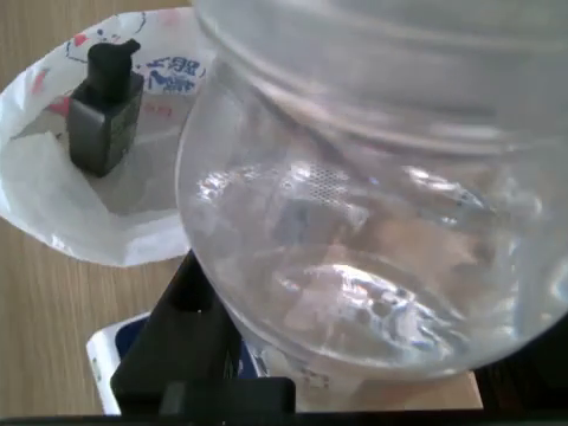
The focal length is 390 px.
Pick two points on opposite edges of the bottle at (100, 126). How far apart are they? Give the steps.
Real span ≈ 12.6 cm
Edge pixels: (92, 174), (115, 45)
Span in pixels = √((115 − 92)² + (174 − 45)²) = 131 px
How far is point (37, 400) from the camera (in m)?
0.316
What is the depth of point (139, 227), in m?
0.379
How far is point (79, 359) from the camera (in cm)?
33.7
